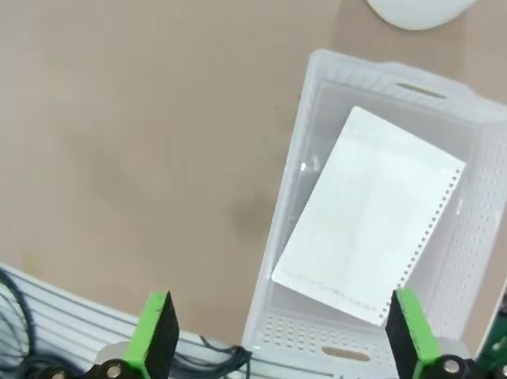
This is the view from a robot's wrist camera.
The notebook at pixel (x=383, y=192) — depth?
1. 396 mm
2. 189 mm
1. 396 mm
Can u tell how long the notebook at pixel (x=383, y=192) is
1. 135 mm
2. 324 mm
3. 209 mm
3. 209 mm
